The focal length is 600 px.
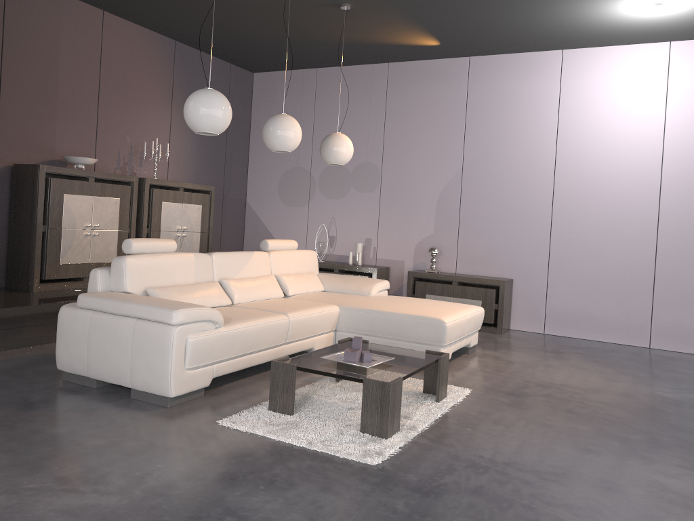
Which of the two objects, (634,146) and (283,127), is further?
(634,146)

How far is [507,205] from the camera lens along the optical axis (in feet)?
21.5

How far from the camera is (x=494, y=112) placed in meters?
6.63

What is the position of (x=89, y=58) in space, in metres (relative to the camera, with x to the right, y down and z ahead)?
(-2.51, -1.68, 5.85)

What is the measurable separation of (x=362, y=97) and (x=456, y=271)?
7.92 ft

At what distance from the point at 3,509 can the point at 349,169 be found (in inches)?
229

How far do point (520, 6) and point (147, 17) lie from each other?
12.0 ft

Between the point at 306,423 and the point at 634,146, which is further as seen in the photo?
the point at 634,146

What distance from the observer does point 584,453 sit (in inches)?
114

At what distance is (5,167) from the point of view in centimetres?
518

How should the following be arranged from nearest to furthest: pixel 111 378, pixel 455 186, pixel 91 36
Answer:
pixel 111 378 → pixel 91 36 → pixel 455 186

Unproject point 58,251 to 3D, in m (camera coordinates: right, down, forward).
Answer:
(-2.51, 0.18, 5.22)

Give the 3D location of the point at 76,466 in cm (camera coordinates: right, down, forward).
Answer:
(-109, 95, 241)

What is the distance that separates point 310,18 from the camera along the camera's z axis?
583 cm

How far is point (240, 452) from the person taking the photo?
2.66 metres

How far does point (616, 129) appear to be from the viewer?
606cm

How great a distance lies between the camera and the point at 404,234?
7.10 m

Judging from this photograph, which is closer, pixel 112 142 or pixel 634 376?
pixel 634 376

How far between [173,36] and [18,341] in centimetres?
383

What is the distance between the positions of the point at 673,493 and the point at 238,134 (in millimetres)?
6574

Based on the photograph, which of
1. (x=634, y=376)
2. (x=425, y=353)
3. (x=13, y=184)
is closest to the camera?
(x=425, y=353)

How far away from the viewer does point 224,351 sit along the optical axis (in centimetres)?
351

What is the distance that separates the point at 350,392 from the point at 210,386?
855mm
